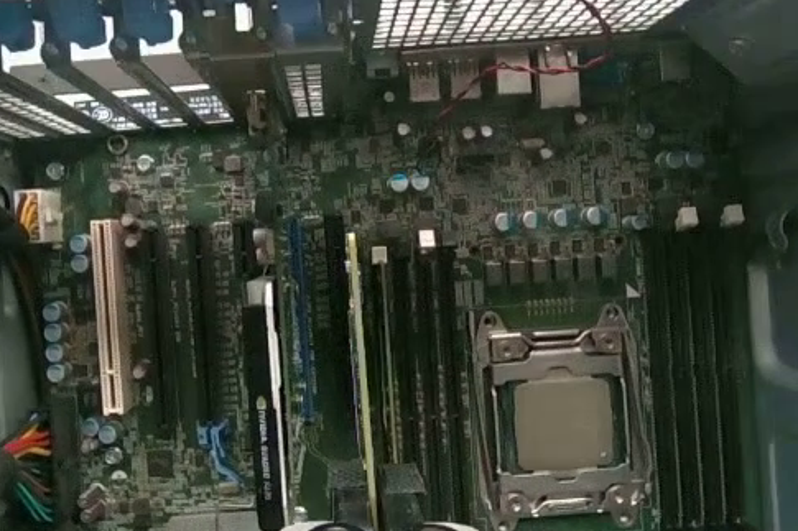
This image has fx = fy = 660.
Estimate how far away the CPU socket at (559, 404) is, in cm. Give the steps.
Real span ≈ 8.4 cm
Edge pixels: (554, 329), (568, 513)
Span in pixels = √((568 - 554)² + (513 - 329)²) = 185 px
Distance from the camera = focal length · real span / span in pixels = 660 · 8.4 / 185 = 30.0 cm
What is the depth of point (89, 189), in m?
0.298
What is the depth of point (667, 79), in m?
0.275
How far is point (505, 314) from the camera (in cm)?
29.8
